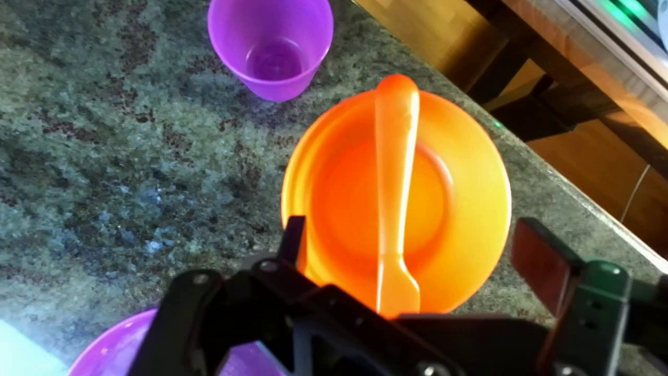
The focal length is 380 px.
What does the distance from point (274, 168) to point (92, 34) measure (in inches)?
7.00

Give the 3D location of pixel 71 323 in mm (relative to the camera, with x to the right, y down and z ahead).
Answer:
(-206, 103, 297)

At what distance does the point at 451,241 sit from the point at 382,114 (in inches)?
3.58

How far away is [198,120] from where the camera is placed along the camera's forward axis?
0.31 meters

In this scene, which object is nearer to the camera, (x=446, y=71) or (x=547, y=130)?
(x=547, y=130)

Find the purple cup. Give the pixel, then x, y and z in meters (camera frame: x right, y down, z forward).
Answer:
[274,31], at (-0.050, -0.127, 0.307)

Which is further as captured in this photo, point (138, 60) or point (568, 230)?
point (568, 230)

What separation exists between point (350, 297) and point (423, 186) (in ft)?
0.51

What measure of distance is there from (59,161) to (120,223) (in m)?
0.07

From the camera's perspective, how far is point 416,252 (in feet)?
0.78

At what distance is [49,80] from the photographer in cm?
30.0

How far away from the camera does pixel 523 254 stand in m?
0.15

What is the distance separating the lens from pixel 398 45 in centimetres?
33.4

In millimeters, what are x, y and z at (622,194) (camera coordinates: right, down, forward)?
(1005, 16, 1348)

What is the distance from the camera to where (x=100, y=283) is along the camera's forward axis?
0.984 feet

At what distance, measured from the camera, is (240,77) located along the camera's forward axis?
0.778ft

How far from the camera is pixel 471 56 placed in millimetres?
1289

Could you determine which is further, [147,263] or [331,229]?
[147,263]

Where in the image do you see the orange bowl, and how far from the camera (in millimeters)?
[472, 209], 219 millimeters
